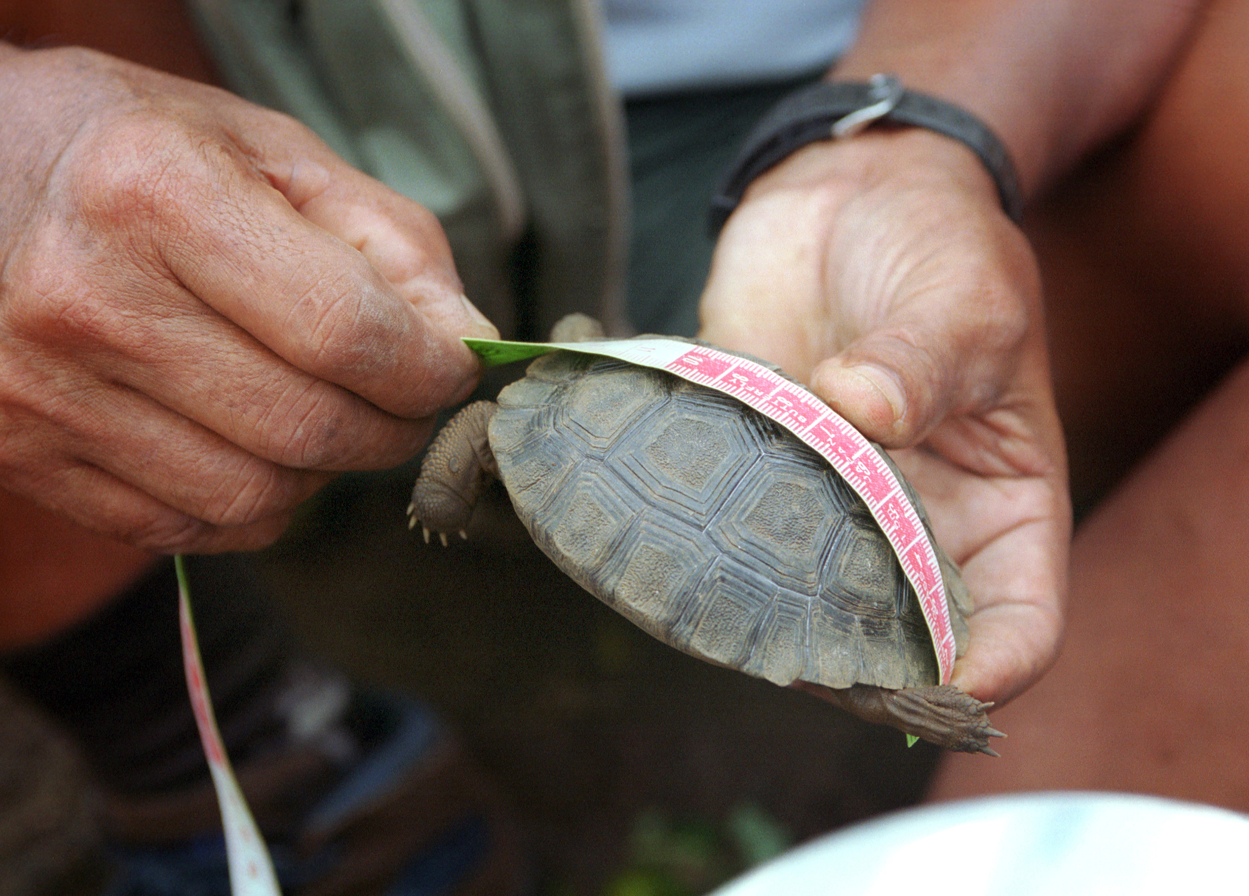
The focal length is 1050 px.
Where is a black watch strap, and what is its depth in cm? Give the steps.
Position in the image: (850, 120)
Endpoints: (747, 137), (987, 127)
Apparent size = sqrt((987 - 747)^2 + (137 - 127)^2) = 240 px
True size: about 6.0 cm
Depth = focal length * true size / apparent size = 1050 * 6.0 / 240 = 26.2 cm
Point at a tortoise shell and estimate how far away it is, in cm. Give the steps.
Position in the image: (707, 524)
Endpoints: (501, 392), (936, 670)
Apparent size = sqrt((936 - 501)^2 + (670 - 392)^2) = 516 px
True size: about 9.4 cm
Depth = focal length * true size / apparent size = 1050 * 9.4 / 516 = 19.1 cm
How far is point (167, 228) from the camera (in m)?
0.174
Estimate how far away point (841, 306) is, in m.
0.242
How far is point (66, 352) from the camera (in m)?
0.181
